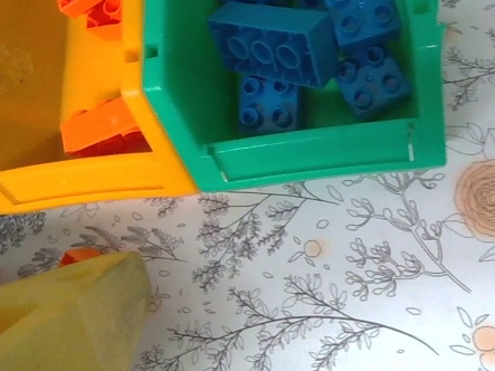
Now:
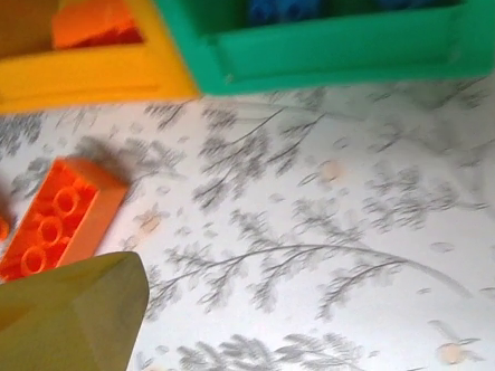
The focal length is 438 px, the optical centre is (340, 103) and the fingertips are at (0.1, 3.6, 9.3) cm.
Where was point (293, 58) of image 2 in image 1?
[279, 161]
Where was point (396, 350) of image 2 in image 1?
out of view
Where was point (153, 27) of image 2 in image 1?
[159, 140]
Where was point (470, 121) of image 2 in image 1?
[430, 200]
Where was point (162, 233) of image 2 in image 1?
[163, 314]
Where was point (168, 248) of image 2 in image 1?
[169, 328]
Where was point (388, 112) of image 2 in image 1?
[361, 195]
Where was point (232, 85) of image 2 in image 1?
[228, 183]
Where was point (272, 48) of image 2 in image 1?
[261, 154]
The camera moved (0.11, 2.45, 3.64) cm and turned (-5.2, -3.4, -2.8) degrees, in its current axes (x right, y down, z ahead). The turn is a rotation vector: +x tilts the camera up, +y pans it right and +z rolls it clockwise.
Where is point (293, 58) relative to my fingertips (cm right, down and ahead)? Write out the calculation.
Same point in image 1: (279, 161)
Lens distortion: small
Corrected for the turn = (279, 161) rotated by (5.2, 3.4, 2.8) degrees = (304, 118)
Disparity in y = 118 - 58 = 60 px
Pixels from centre = 118 - 103 = 15 px
Depth = (focal length · move down - pixels from centre · move ahead) / disparity = (438 · 2.45 - 15 · 3.64) / 60 = (1073.1 - 54.6) / 60 = 1018.5 / 60 = 17.0 cm
Right of the camera = (x - centre x) · depth / focal length = (293 - 340) · 17.0 / 438 = -1.8 cm
Down from the camera = (y - centre y) · depth / focal length = (58 - 103) · 17.0 / 438 = -1.7 cm
Offset = (right, down, depth) - fingertips = (-1.8, -1.7, 17.0) - (0.1, 3.6, 9.3) = (-1.9, -5.3, 7.7) cm
If I closed now, would that point be between the fingertips? no
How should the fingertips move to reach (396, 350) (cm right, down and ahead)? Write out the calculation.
Same point in image 1: out of view, so can't triangulate
Depth ≈ 18.0 cm
Right of the camera = (x - centre x) · depth / focal length = (396 - 340) · 18.0 / 438 = 2.3 cm
Down from the camera = (y - centre y) · depth / focal length = (350 - 103) · 18.0 / 438 = 10.2 cm
Offset = (right, down, depth) - fingertips = (2.3, 10.2, 18.0) - (0.1, 3.6, 9.3) = (2.2, 6.6, 8.7) cm
If I closed now, would that point be between the fingertips? no
